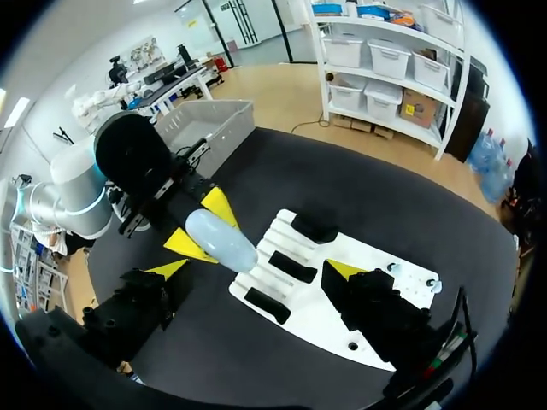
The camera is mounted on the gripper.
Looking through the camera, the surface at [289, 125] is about 1.648 m away.
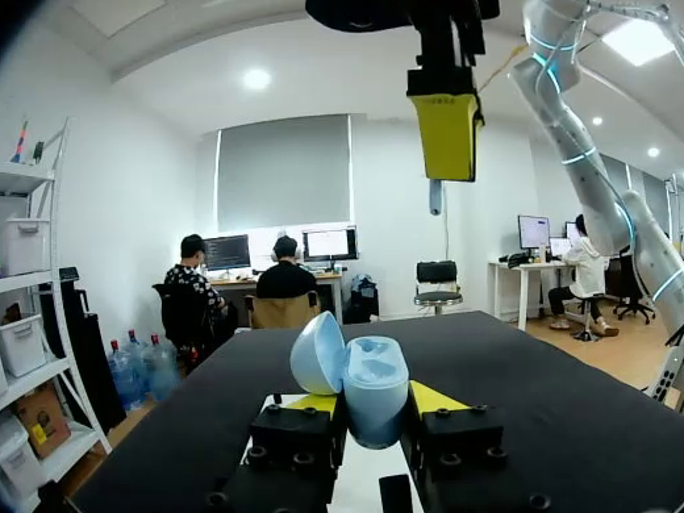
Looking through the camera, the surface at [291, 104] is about 2.584 m away.
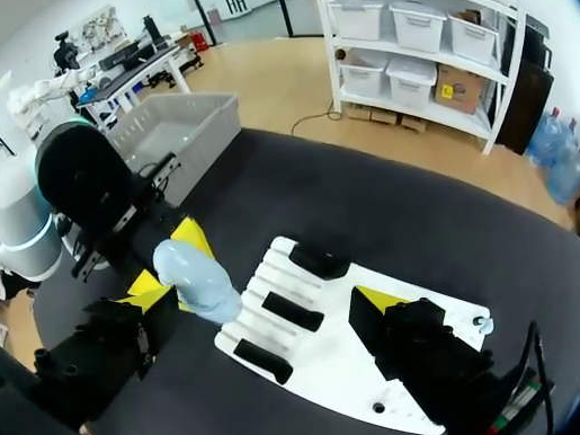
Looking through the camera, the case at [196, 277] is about 0.110 m away.
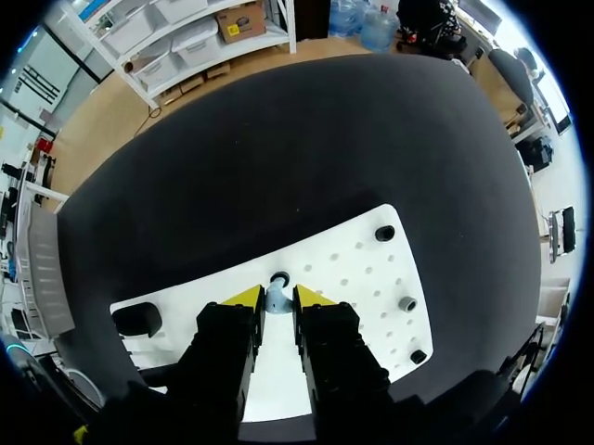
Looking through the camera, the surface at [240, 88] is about 0.171 m away.
